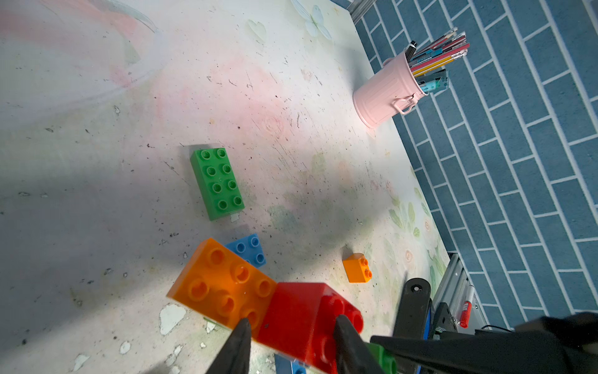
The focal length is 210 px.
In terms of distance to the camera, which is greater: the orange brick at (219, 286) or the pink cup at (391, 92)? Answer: The pink cup is farther.
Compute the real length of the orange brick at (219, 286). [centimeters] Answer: around 4.6 cm
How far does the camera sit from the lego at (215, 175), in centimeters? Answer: Approximately 20.4 cm.
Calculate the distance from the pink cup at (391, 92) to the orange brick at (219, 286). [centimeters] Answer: 44.6 cm or so.
